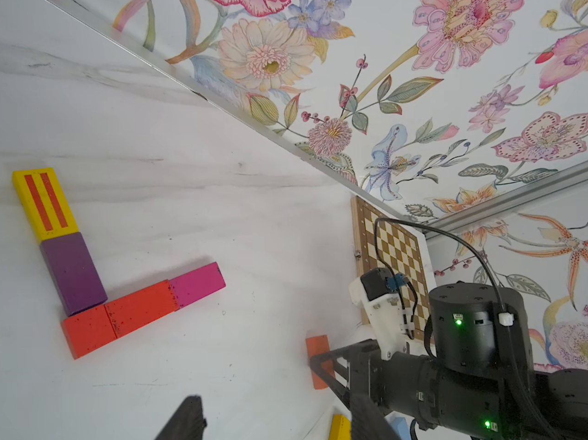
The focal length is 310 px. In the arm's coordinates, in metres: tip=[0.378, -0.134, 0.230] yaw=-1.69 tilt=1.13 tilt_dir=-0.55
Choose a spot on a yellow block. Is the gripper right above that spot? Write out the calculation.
Yellow block: at (47, 209)
Where the gripper would land: (94, 418)
Gap right in the picture ≈ -0.074 m
Gap up in the picture ≈ 0.141 m
Picture right, in the arm's axes = (cos(yaw), sin(yaw)) = (cos(-1.69), sin(-1.69)) = (-0.119, -0.993)
Picture up, in the arm's axes = (-sin(yaw), cos(yaw)) = (0.993, -0.119)
Move = gap right · picture right + gap up · picture up = -0.074 · (-0.119, -0.993) + 0.141 · (0.993, -0.119) = (0.149, 0.057) m
Target = tip + move = (0.378, -0.134) + (0.149, 0.057) = (0.527, -0.077) m
Distance to move = √(0.149² + 0.057²) = 0.160 m
Lined up (within 0.02 m)? 0.160 ≥ 0.02, so no
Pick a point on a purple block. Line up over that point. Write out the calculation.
Purple block: at (65, 253)
Where the gripper would land: (94, 418)
Gap right in the picture ≈ -0.054 m
Gap up in the picture ≈ 0.110 m
Picture right, in the arm's axes = (cos(yaw), sin(yaw)) = (cos(-1.69), sin(-1.69)) = (-0.119, -0.993)
Picture up, in the arm's axes = (-sin(yaw), cos(yaw)) = (0.993, -0.119)
Move = gap right · picture right + gap up · picture up = -0.054 · (-0.119, -0.993) + 0.110 · (0.993, -0.119) = (0.116, 0.041) m
Target = tip + move = (0.378, -0.134) + (0.116, 0.041) = (0.494, -0.093) m
Distance to move = √(0.116² + 0.041²) = 0.123 m
Lined up to begin with (within 0.02 m)? 0.123 ≥ 0.02, so no
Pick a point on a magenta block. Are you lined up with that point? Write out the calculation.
Magenta block: at (200, 282)
Where the gripper would land: (94, 418)
Gap right in the picture ≈ 0.067 m
Gap up in the picture ≈ 0.118 m
Picture right, in the arm's axes = (cos(yaw), sin(yaw)) = (cos(-1.69), sin(-1.69)) = (-0.119, -0.993)
Picture up, in the arm's axes = (-sin(yaw), cos(yaw)) = (0.993, -0.119)
Move = gap right · picture right + gap up · picture up = 0.067 · (-0.119, -0.993) + 0.118 · (0.993, -0.119) = (0.109, -0.081) m
Target = tip + move = (0.378, -0.134) + (0.109, -0.081) = (0.487, -0.215) m
Distance to move = √(0.109² + (-0.081)²) = 0.136 m
Lined up (within 0.02 m)? 0.136 ≥ 0.02, so no
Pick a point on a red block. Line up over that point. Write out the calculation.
Red block: at (142, 307)
Where the gripper would land: (94, 418)
Gap right in the picture ≈ 0.014 m
Gap up in the picture ≈ 0.082 m
Picture right, in the arm's axes = (cos(yaw), sin(yaw)) = (cos(-1.69), sin(-1.69)) = (-0.119, -0.993)
Picture up, in the arm's axes = (-sin(yaw), cos(yaw)) = (0.993, -0.119)
Move = gap right · picture right + gap up · picture up = 0.014 · (-0.119, -0.993) + 0.082 · (0.993, -0.119) = (0.080, -0.024) m
Target = tip + move = (0.378, -0.134) + (0.080, -0.024) = (0.458, -0.158) m
Distance to move = √(0.080² + (-0.024)²) = 0.084 m
Lined up to begin with (within 0.02 m)? 0.084 ≥ 0.02, so no
